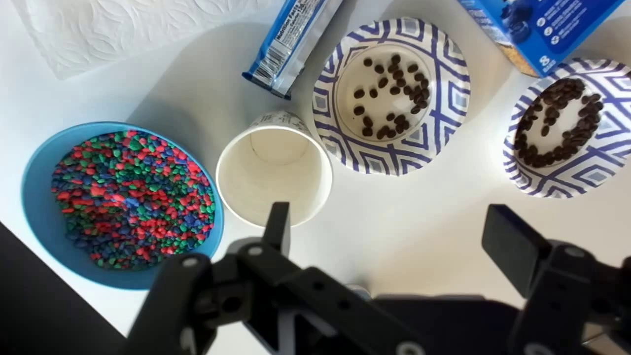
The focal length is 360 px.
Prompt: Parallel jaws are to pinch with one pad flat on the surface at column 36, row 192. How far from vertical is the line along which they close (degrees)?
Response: 67

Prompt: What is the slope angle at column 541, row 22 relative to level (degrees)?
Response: 1

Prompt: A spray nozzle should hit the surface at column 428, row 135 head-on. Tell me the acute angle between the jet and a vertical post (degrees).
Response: 65

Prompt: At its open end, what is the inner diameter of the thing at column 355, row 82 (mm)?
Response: 134

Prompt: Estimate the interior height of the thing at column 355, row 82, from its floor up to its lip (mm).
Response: 35

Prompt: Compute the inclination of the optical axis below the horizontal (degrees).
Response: 65

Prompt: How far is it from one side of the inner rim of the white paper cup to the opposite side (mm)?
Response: 83

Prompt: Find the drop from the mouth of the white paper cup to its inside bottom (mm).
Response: 108

